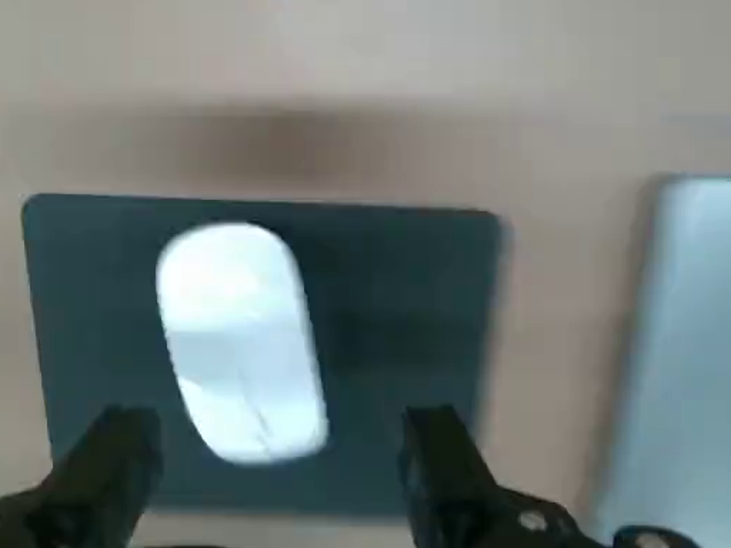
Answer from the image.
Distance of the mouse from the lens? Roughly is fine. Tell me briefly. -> It's roughly 22cm from the lens.
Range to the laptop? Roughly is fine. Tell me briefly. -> Its depth is about 24cm.
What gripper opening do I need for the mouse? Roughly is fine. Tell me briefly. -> 6cm
